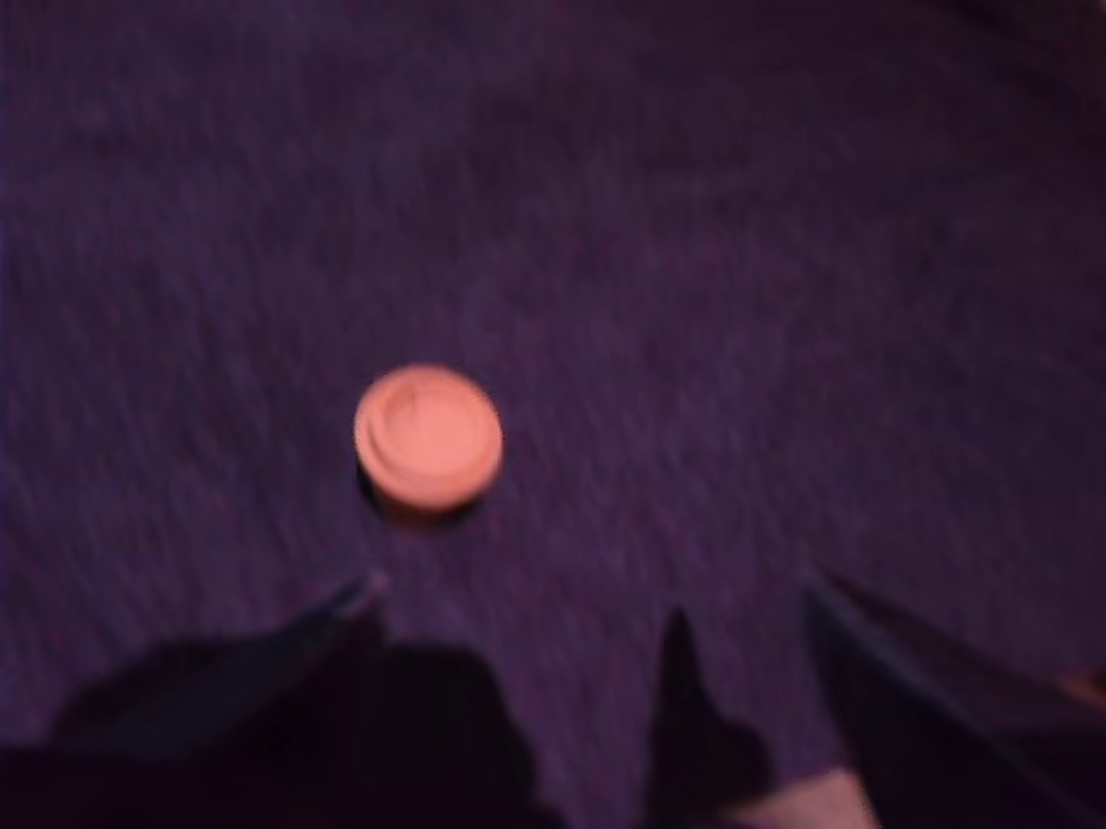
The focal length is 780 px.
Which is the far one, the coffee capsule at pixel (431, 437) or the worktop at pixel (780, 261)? It would be the worktop.
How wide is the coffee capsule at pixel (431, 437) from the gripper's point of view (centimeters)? About 3.0 cm, judging by the image.
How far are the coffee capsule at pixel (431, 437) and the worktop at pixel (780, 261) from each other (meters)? Around 0.157 m, point to point.
